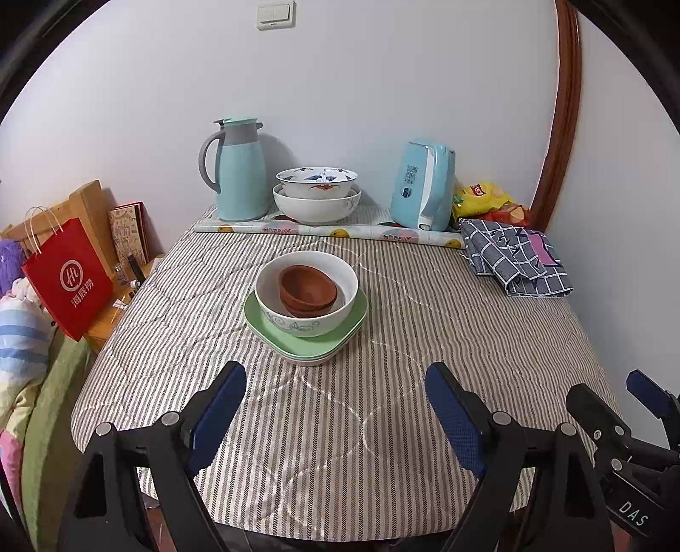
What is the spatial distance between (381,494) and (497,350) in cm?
26.1

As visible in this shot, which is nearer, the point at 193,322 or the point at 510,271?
the point at 193,322

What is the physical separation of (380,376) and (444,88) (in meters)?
0.657

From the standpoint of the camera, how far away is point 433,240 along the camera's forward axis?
51.2cm

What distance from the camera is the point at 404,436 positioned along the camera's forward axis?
0.798ft

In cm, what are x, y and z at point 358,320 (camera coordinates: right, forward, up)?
(2.8, 31.9, -3.2)

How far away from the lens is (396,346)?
0.332 m

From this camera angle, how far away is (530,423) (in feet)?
0.787

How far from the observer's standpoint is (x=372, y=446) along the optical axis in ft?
0.769

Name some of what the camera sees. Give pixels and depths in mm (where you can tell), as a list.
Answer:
- white bowl (306,326): 270 mm
- red bag (68,276)
- teal thermos jug (238,170): 485 mm
- folded checked cloth (517,257): 457 mm

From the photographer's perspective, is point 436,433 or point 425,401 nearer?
point 436,433

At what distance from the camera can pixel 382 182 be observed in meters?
0.633

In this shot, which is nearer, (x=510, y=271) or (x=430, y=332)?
(x=430, y=332)

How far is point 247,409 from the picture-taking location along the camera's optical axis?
25.6 cm

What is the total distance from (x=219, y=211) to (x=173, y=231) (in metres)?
0.309

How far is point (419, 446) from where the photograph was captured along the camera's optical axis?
234mm

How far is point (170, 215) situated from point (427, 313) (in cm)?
78.4

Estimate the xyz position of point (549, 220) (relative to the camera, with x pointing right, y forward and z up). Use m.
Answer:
(0.668, 0.591, 0.234)
